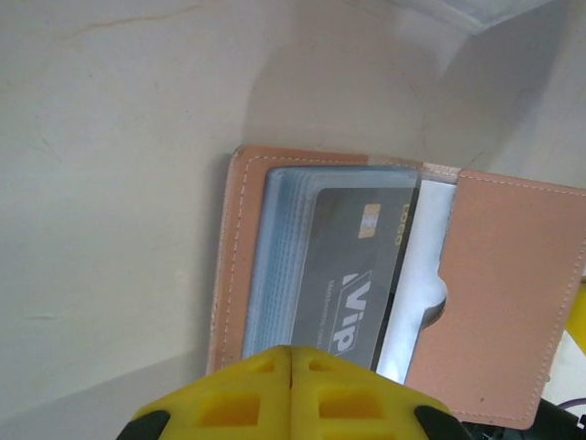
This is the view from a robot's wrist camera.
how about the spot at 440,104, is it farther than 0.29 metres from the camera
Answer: No.
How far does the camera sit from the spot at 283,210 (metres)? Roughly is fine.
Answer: About 0.10 metres.
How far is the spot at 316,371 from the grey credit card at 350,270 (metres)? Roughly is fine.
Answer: About 0.05 metres.
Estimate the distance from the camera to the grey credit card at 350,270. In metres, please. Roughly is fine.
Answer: About 0.12 metres.
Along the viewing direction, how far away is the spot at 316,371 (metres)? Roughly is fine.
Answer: About 0.08 metres.
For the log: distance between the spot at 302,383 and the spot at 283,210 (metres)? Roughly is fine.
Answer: About 0.04 metres.
